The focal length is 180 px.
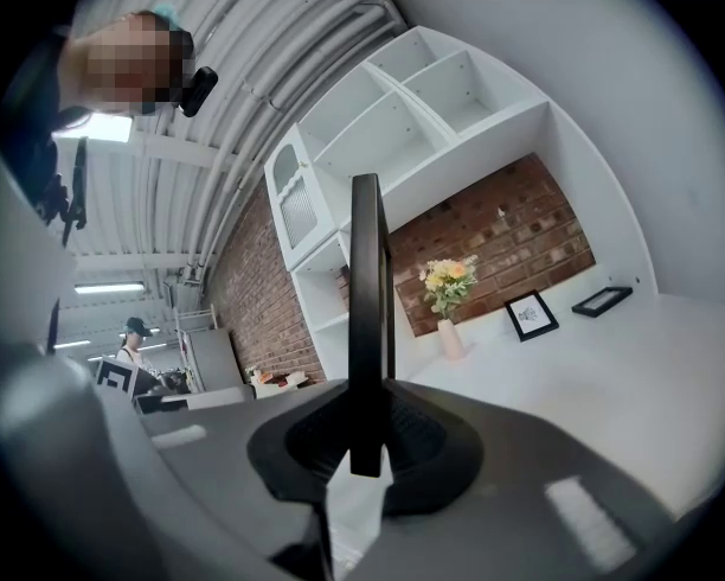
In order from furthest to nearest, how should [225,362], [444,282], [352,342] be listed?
[225,362]
[444,282]
[352,342]

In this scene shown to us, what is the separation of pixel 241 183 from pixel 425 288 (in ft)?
5.853

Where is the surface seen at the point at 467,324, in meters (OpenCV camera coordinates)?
(0.348, 0.113, 0.538)

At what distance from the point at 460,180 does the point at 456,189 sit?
4.8cm

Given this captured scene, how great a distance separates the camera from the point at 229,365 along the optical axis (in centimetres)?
182.3

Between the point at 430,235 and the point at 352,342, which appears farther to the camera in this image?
the point at 430,235

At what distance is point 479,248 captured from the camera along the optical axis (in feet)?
1.866

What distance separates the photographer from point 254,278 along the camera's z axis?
151.5 centimetres

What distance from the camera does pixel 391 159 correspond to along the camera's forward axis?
638mm

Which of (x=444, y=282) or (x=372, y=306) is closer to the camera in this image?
(x=372, y=306)

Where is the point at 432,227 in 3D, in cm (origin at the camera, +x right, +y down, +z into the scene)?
(27.6, -25.1, 65.4)

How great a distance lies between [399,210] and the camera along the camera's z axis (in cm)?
53.9

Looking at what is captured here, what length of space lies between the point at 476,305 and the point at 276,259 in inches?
51.29

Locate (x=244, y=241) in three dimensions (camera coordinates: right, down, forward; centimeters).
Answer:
(-119.9, -49.9, 161.2)

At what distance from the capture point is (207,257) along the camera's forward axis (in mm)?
1993

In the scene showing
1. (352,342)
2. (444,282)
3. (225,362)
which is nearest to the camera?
(352,342)

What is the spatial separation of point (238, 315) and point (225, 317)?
0.595 metres

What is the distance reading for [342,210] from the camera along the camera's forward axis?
590mm

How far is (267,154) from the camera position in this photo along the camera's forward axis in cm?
122.0

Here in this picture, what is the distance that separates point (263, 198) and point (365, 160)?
1.180 metres

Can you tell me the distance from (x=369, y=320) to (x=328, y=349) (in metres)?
0.613

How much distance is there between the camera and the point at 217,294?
234.3 centimetres
